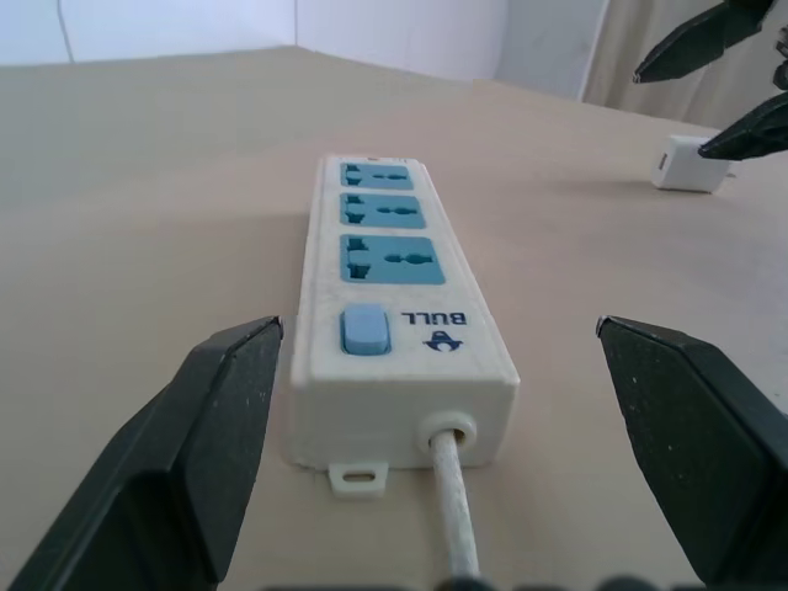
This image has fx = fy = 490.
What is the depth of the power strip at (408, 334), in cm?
13.2
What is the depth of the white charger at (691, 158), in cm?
36.1
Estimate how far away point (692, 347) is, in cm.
7.7
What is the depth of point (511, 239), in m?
0.27
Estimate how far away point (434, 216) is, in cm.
19.9
